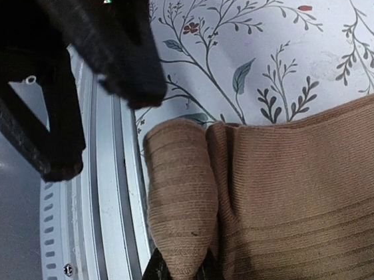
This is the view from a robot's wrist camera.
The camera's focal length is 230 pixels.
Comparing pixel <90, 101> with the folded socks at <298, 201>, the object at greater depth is pixel <90, 101>.
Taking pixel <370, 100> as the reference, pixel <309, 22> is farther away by 4cm.
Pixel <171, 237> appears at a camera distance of 8cm.
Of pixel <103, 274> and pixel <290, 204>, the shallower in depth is pixel <290, 204>.
